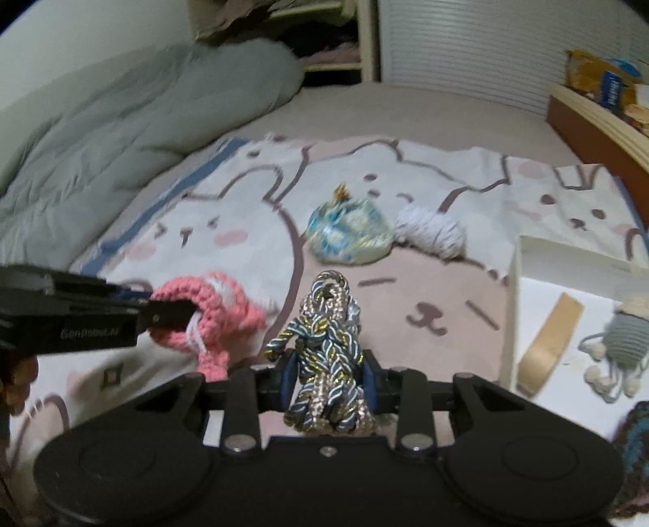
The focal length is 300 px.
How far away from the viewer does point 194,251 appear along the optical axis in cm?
34.7

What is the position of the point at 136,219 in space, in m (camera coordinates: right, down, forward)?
(-0.347, -0.109, 0.449)

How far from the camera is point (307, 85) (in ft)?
3.36

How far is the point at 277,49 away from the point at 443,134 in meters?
0.73

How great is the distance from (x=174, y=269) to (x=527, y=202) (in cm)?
47.2

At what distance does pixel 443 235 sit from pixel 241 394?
0.25m

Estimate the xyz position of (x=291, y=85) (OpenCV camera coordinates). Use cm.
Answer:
(-13.7, -68.2, 88.9)

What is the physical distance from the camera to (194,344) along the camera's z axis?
17.1 centimetres

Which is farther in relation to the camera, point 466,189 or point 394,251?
point 466,189

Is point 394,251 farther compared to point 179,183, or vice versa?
point 179,183

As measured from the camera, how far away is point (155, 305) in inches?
6.01

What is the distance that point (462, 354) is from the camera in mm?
214

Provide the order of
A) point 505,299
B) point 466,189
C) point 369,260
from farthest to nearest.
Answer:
point 466,189 > point 369,260 > point 505,299

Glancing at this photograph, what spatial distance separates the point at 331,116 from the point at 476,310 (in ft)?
2.17

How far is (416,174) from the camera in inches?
16.59

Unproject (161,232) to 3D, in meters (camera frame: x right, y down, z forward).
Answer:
(-0.239, -0.067, 0.373)

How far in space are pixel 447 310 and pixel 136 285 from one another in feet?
1.13

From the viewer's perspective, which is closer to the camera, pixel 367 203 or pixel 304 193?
pixel 367 203

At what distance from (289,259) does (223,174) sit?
0.905 ft

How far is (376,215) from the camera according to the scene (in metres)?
0.32

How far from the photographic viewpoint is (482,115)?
0.68 metres

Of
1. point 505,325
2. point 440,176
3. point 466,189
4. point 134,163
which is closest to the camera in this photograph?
point 505,325

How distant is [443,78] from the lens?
2.769 ft
